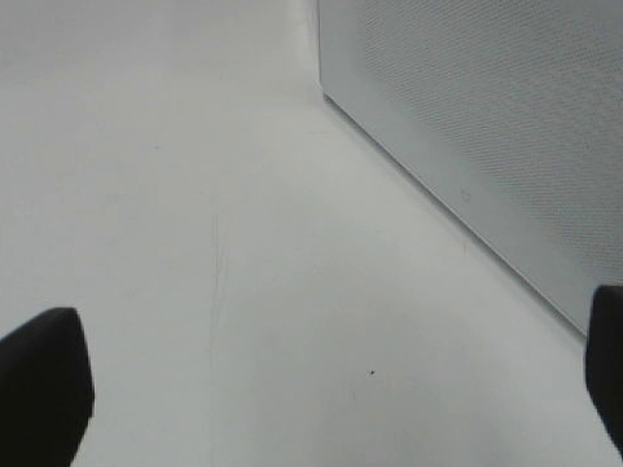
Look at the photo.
Range to the spot at pixel (540, 199), in cm? 36.1
closer one? the spot at pixel (251, 128) / the spot at pixel (407, 241) spot at pixel (407, 241)
What distance separates the spot at pixel (80, 101) from the camera, in cm? 54.9
